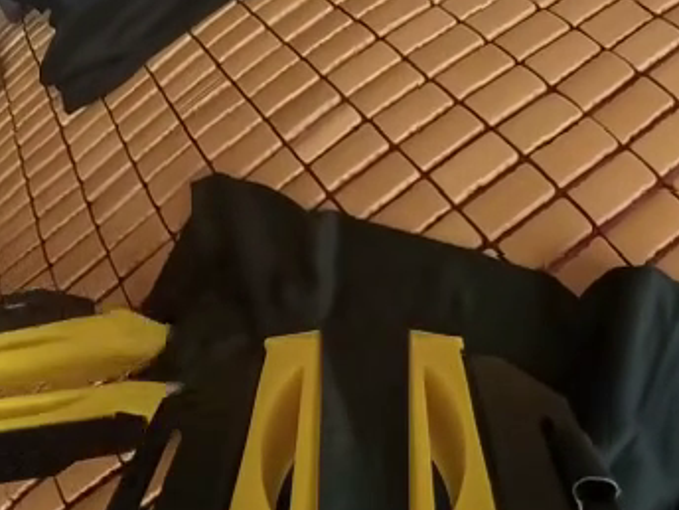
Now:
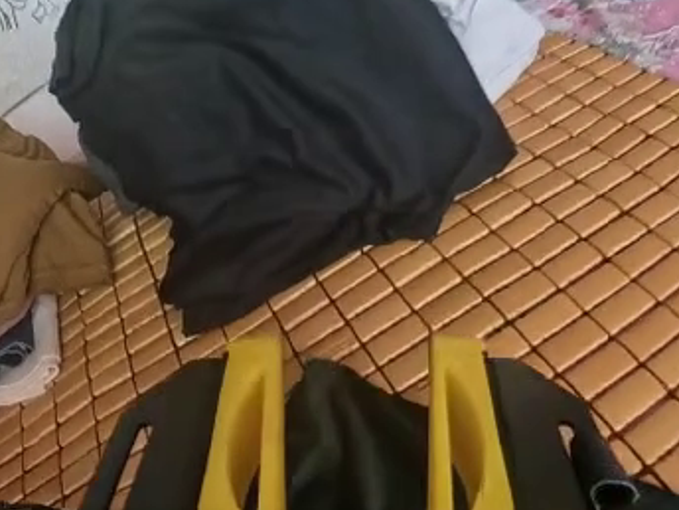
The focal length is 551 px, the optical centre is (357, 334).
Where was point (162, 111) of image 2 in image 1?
out of view
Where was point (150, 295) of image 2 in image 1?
[37, 87]
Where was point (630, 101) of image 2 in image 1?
out of view
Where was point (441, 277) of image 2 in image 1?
[324, 19]
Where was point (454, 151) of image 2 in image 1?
out of view
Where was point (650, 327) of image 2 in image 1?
[532, 31]
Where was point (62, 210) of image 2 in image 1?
out of view
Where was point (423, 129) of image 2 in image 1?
out of view
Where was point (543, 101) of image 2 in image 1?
out of view
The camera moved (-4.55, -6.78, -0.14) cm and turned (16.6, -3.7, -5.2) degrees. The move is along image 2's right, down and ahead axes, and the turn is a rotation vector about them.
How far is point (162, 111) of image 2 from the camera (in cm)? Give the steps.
Match in image 1: out of view, so can't triangulate
Depth by eye ≈ 38.5 cm
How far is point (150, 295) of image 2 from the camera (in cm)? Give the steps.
Match in image 1: (37, 87)
Lens distortion: too large to triangulate
Depth by eye ≈ 41.0 cm
